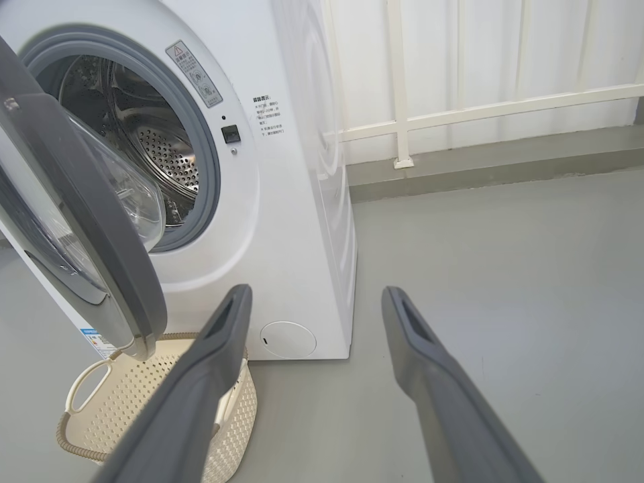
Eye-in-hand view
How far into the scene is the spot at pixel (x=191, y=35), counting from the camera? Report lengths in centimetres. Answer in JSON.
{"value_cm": 36.9}
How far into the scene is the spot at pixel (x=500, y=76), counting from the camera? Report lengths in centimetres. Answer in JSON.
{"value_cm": 109.5}
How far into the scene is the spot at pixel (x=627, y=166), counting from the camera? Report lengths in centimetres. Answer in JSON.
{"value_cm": 107.7}
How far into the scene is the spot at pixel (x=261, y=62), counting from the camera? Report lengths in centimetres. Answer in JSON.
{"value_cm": 36.5}
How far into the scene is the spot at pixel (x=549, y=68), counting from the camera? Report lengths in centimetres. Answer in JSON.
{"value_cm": 107.2}
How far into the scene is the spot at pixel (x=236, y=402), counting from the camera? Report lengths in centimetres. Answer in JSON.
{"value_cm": 46.0}
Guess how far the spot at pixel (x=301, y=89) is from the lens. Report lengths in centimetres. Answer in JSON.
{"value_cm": 42.1}
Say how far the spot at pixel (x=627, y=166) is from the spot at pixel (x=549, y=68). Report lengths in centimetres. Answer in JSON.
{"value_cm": 41.0}
